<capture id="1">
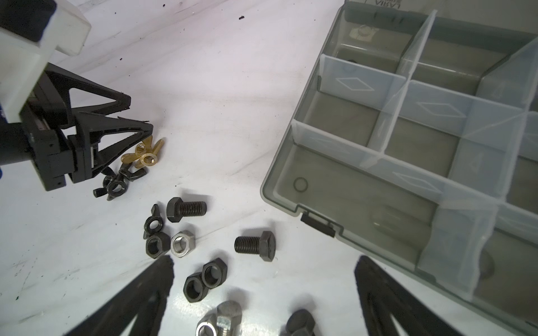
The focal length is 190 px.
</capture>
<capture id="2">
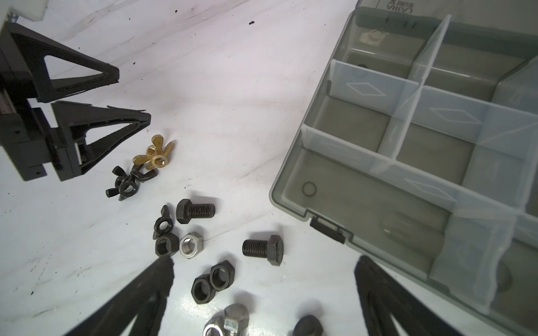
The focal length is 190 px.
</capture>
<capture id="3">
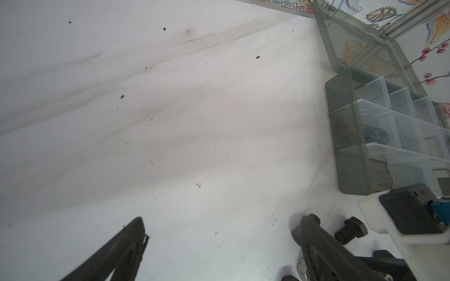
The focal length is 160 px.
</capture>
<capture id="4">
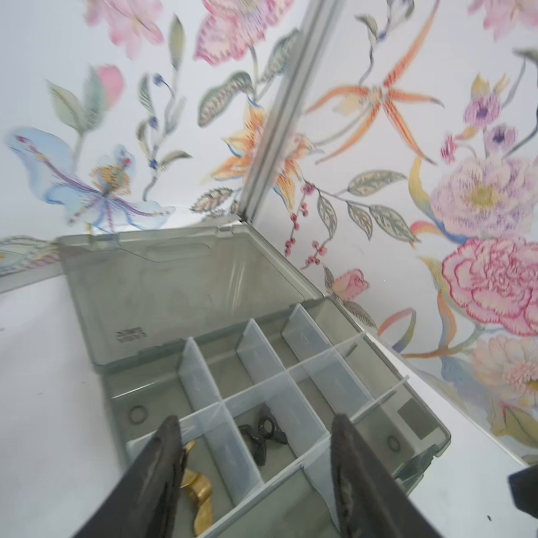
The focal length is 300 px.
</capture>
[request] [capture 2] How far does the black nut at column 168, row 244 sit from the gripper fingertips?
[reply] 7.1 inches
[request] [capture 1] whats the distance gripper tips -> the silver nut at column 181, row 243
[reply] 6.4 inches
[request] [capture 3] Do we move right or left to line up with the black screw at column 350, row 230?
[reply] Right
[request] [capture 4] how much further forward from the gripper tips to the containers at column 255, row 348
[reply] 7.1 inches
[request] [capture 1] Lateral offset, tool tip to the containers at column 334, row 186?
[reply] Right by 2.9 inches
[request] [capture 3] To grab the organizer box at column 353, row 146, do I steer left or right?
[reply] Right
